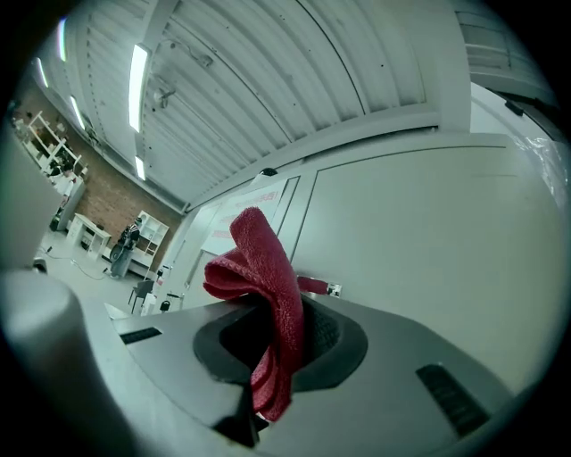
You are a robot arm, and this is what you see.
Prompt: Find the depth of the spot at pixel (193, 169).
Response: approximately 2.185 meters

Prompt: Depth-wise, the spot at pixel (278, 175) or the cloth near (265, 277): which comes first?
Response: the cloth near (265, 277)

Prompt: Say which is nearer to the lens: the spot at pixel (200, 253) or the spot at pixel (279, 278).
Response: the spot at pixel (279, 278)

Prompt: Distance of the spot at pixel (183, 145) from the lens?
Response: approximately 1.642 meters

